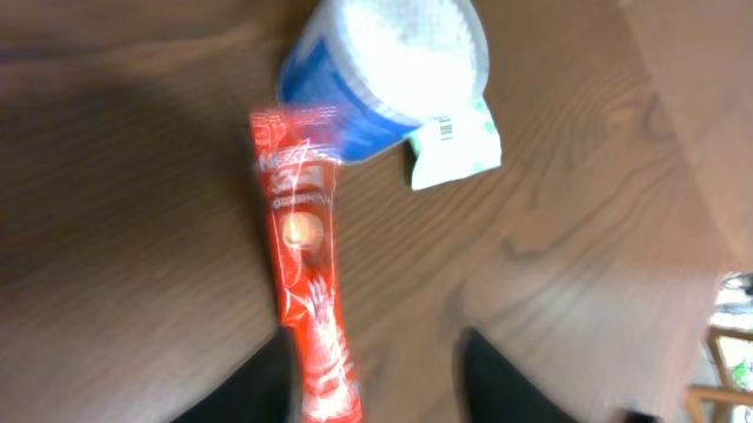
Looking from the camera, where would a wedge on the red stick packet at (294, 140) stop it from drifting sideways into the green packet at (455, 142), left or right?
Right.
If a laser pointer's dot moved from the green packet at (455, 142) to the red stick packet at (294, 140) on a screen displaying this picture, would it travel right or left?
Left.
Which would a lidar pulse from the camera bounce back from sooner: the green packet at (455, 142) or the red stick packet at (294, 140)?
The red stick packet.
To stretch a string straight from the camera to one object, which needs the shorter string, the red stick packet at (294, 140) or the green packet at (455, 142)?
The red stick packet.
